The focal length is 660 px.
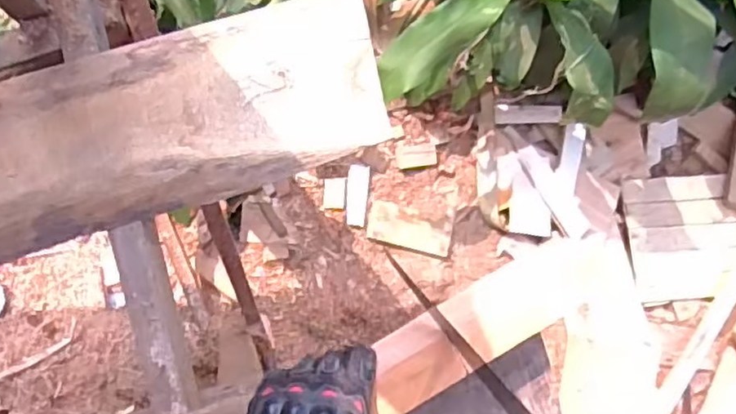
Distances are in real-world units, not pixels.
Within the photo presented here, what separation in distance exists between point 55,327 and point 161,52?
2.784ft

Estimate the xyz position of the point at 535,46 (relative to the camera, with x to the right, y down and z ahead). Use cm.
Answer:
(27.5, -26.4, 109.0)

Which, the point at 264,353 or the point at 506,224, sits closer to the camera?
the point at 264,353

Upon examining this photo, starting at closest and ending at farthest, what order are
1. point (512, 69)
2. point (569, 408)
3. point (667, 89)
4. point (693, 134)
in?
point (667, 89)
point (512, 69)
point (569, 408)
point (693, 134)

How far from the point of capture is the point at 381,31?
4.255ft

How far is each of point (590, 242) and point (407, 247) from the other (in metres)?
0.380

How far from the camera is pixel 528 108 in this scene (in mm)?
1414

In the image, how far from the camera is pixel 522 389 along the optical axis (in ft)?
2.155

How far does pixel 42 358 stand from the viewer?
1.209 meters

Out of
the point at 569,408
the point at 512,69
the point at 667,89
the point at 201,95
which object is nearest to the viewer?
the point at 201,95

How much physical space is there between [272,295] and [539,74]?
637mm

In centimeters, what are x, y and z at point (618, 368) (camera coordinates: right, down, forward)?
(49.6, 32.0, 131.6)

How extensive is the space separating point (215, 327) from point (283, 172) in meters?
0.671

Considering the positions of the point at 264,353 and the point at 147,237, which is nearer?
the point at 147,237

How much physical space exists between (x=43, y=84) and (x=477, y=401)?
0.509 m

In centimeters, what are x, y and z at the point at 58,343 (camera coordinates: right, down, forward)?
(-58.5, 25.7, 122.0)

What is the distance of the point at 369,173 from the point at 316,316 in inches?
11.78

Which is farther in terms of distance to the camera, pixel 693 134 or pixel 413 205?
pixel 693 134

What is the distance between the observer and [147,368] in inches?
24.60

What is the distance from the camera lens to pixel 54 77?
59.7cm

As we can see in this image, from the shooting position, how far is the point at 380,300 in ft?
4.160

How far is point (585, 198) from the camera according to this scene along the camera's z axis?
1358mm

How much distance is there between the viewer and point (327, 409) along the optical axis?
19.60 inches
